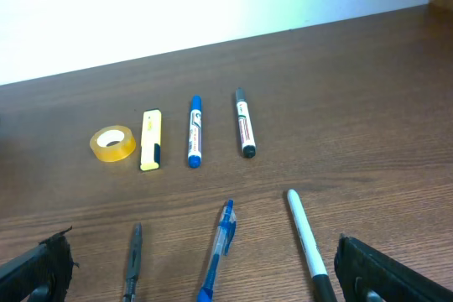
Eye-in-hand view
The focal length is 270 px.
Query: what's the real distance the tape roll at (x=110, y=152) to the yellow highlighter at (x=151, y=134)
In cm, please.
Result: 5.6cm
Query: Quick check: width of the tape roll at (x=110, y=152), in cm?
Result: 5.3cm
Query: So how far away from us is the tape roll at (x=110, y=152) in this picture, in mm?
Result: 345mm
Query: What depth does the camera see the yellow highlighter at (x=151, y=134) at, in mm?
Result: 359mm
